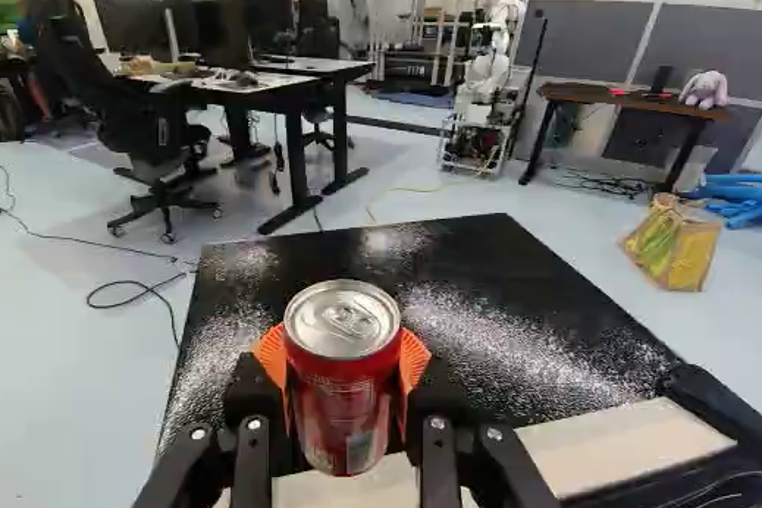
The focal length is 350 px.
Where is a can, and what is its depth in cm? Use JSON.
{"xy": [341, 323], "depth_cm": 17.0}
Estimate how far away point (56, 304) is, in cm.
157.5
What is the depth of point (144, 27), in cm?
218.2
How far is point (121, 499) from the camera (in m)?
0.934
